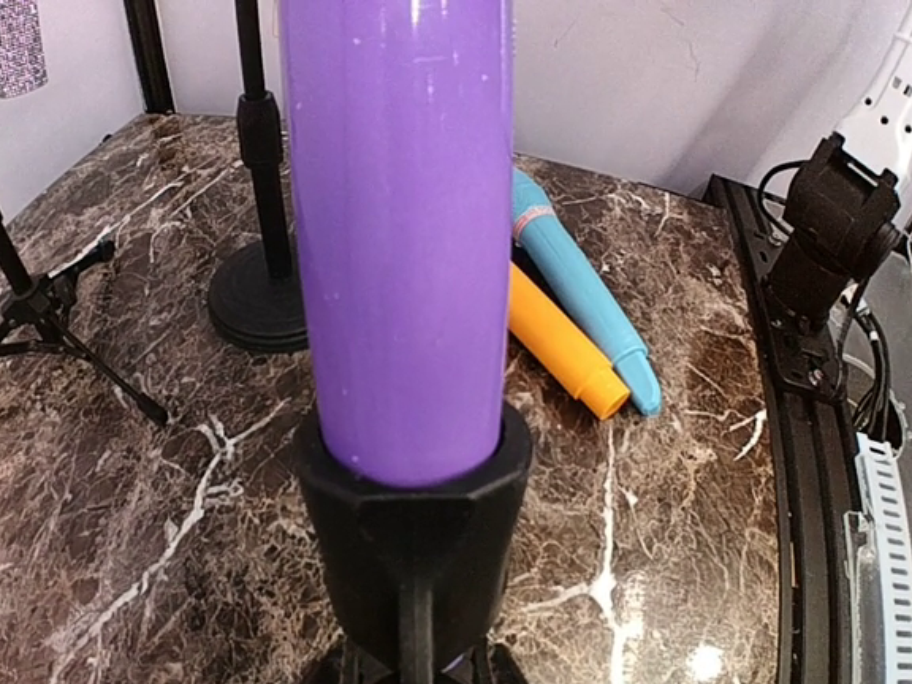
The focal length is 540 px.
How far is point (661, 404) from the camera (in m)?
0.323
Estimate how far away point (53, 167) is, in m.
0.512
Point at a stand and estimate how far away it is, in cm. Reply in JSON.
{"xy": [40, 301], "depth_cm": 28.5}
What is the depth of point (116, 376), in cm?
29.8
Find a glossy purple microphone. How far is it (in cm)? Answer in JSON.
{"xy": [398, 86], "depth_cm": 5.3}
